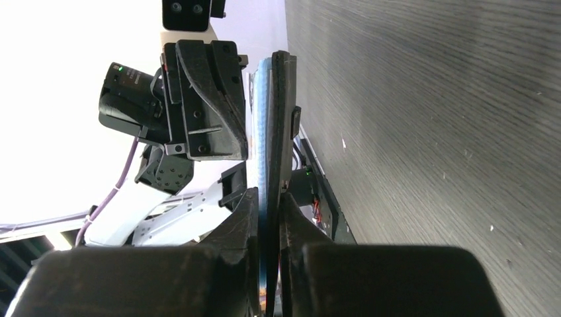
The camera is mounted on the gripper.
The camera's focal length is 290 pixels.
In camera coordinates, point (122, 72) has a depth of 11.4 inches.
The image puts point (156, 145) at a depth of 13.3 inches.
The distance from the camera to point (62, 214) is 31.4 inches.
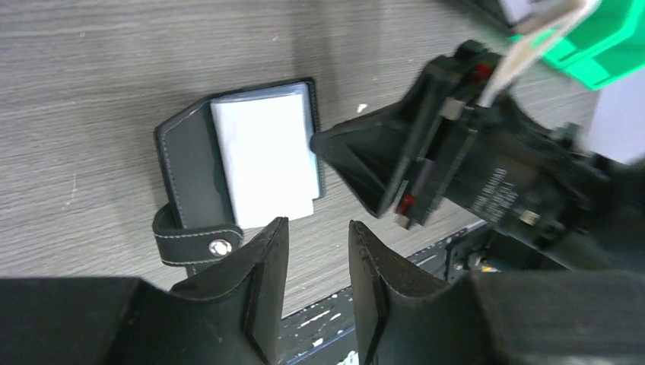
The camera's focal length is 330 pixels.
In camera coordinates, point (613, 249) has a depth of 5.4 inches.
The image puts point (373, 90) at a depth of 11.5 inches.
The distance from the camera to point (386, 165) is 8.1 inches.
